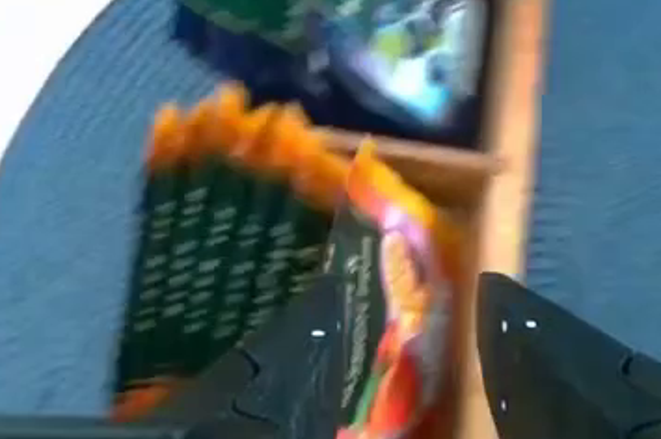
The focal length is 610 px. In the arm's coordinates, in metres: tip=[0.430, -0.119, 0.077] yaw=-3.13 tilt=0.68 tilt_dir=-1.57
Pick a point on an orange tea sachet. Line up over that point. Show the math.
Orange tea sachet: at (393, 313)
Where the gripper would land: (387, 316)
Gap right in the picture ≈ 0.001 m
Gap up in the picture ≈ 0.001 m
Picture right, in the arm's axes = (cos(yaw), sin(yaw)) = (cos(-3.13), sin(-3.13)) = (-1.000, -0.012)
Picture up, in the arm's axes = (-sin(yaw), cos(yaw)) = (0.012, -1.000)
Move = gap right × picture right + gap up × picture up = 0.001 × (-1.000, -0.012) + 0.001 × (0.012, -1.000) = (-0.001, -0.001) m
Goal = tip + move = (0.430, -0.119) + (-0.001, -0.001) = (0.429, -0.120) m
Length of the move = √((-0.001)² + (-0.001)²) = 0.001 m
Already lined up (within 0.02 m)? 0.001 < 0.02, so yes
